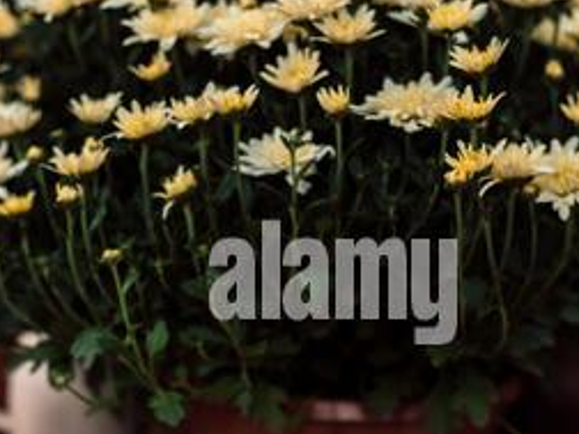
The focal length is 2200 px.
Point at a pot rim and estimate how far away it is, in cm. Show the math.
Position in the image: (375, 419)
Endpoints: (198, 405), (518, 396)
Size in pixels = √((518 − 198)² + (405 − 396)²) = 320 px
True size ≈ 16.8 cm
Distance = focal length × true size ÷ size in pixels = 2200 × 16.8 ÷ 320 = 115.5 cm
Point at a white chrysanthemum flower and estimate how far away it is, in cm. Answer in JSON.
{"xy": [573, 177], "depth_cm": 106.7}
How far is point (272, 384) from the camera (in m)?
1.153
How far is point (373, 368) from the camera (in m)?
1.177
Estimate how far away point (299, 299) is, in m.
1.113
